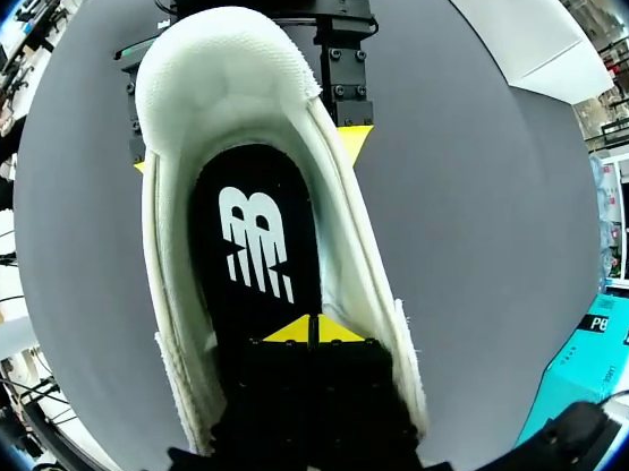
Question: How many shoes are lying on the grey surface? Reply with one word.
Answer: One

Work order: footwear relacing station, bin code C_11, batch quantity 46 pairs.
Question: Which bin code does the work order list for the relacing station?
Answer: The work order lists bin code C_11.

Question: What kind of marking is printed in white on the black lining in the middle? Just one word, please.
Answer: Logo

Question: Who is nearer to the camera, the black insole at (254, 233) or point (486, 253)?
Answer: The black insole at (254, 233).

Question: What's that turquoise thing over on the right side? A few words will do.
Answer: A turquoise box

